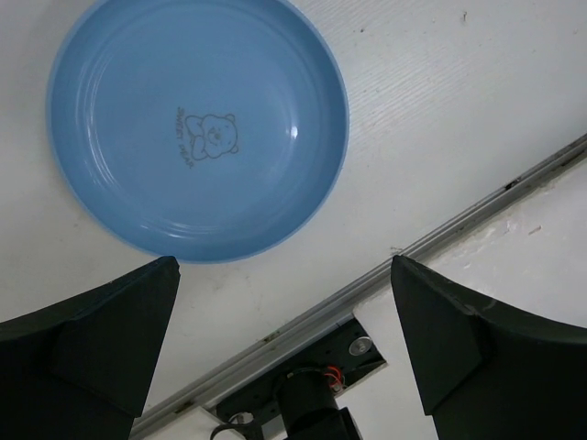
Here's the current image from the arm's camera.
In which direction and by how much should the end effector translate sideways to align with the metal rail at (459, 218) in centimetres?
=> Right 18.3 centimetres
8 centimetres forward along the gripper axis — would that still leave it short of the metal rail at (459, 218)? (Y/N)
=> Y
